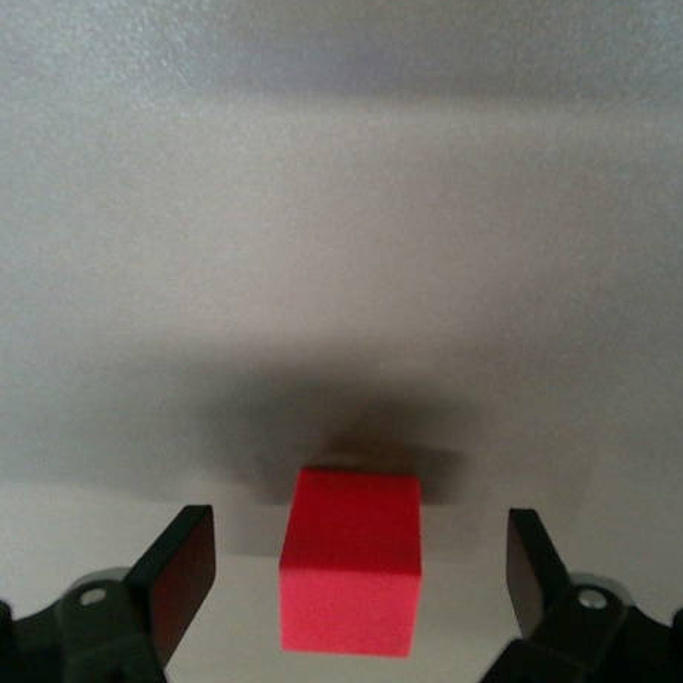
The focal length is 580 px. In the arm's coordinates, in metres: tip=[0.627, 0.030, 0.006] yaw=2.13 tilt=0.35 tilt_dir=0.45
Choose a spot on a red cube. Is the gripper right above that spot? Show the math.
Red cube: pixel (351, 560)
Where the gripper would land: (360, 550)
Error right in the picture ~ 0.000 m
Error up in the picture ~ 0.017 m
Picture right, in the arm's axes = (cos(yaw), sin(yaw)) = (cos(2.13), sin(2.13)) = (-0.531, 0.848)
Picture up, in the arm's axes = (-sin(yaw), cos(yaw)) = (-0.848, -0.531)
Move = error right * picture right + error up * picture up = 0.000 * (-0.531, 0.848) + 0.017 * (-0.848, -0.531) = (-0.014, -0.009) m
Target = tip + move = (0.627, 0.030) + (-0.014, -0.009) = (0.613, 0.021) m
Length of the move = sqrt((-0.014)**2 + (-0.009)**2) = 0.017 m
Lined up (within 0.02 m)? 0.017 < 0.02, so yes
